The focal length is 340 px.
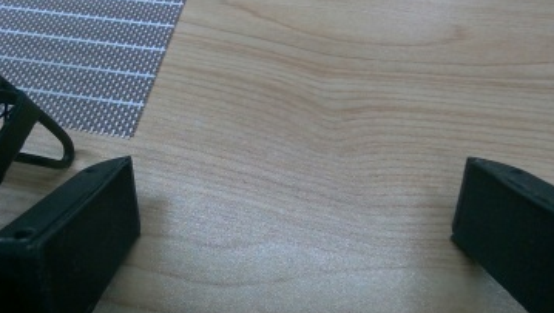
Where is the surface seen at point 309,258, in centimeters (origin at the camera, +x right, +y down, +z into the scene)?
(0.9, 2.8, 9.4)

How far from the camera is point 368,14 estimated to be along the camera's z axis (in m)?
0.14

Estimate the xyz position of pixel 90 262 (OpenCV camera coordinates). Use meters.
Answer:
(-0.037, 0.021, 0.065)

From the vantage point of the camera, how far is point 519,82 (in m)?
0.12

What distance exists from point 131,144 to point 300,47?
70 mm

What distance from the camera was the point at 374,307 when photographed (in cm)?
9.0

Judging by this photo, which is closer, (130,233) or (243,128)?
(130,233)

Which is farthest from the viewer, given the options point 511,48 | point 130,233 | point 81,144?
point 511,48

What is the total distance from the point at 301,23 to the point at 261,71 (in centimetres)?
2.9

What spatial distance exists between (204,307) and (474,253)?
0.07m

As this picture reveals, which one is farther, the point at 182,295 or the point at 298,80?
the point at 298,80

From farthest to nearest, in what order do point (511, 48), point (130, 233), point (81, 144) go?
1. point (511, 48)
2. point (81, 144)
3. point (130, 233)

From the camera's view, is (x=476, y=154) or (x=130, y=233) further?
(x=476, y=154)

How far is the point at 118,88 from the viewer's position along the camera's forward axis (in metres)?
0.12

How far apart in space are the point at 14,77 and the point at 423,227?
0.484ft

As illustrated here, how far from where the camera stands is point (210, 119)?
11.2cm

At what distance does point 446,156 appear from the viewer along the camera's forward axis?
10.9 centimetres

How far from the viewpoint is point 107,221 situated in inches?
2.76

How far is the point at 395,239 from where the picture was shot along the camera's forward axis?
0.319ft

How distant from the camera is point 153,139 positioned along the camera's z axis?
0.355 ft

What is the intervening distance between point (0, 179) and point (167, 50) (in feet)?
0.24

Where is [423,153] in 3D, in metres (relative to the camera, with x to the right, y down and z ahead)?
(0.047, -0.001, 0.109)

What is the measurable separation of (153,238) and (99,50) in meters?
0.08
